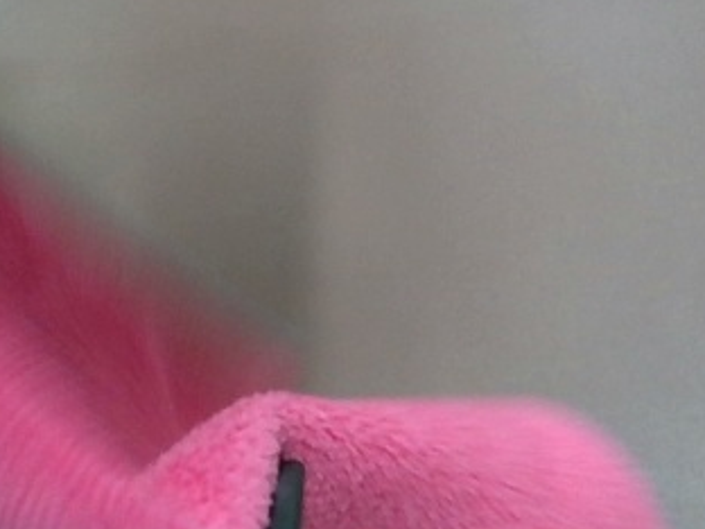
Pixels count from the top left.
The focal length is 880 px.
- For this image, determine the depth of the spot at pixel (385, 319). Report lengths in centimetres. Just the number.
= 52.5
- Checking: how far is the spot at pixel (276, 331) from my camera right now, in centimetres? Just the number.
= 53.8
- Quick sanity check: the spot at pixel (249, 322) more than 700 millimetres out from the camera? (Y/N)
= N
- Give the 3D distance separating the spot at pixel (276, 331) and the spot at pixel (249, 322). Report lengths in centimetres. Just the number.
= 2.0
